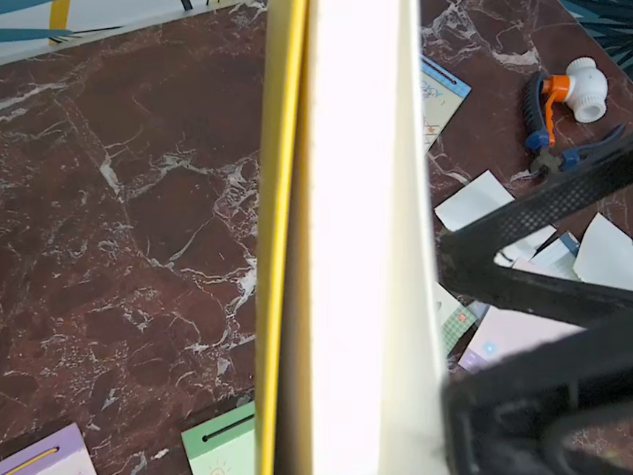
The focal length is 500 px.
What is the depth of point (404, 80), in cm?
7.8
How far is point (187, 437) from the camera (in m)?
0.372
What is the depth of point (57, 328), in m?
0.410
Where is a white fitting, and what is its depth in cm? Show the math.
Pixel: (590, 81)
Opposite edges: (586, 57), (587, 122)
Apparent size = √((587 - 586)² + (122 - 57)²) = 65 px
Actual size ≈ 7.7 cm
Distance = focal length · actual size / apparent size = 500 · 7.7 / 65 = 59.2 cm
